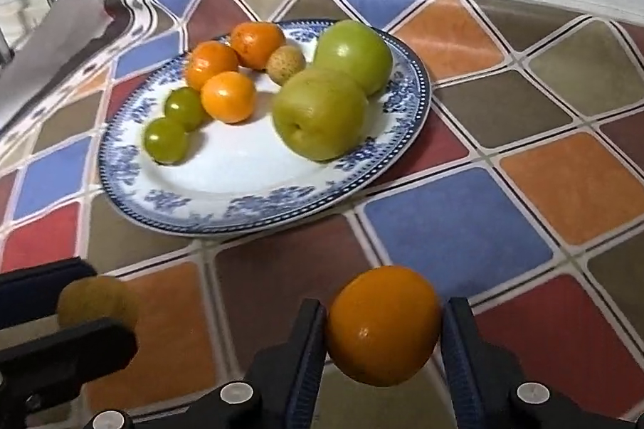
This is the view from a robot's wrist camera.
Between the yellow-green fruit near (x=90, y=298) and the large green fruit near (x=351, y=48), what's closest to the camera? yellow-green fruit
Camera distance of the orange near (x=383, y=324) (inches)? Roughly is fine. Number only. 4
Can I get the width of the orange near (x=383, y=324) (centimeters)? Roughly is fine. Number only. 3
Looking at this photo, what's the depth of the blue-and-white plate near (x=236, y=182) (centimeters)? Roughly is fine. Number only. 23
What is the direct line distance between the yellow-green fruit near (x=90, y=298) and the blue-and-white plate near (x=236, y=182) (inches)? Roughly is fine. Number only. 5
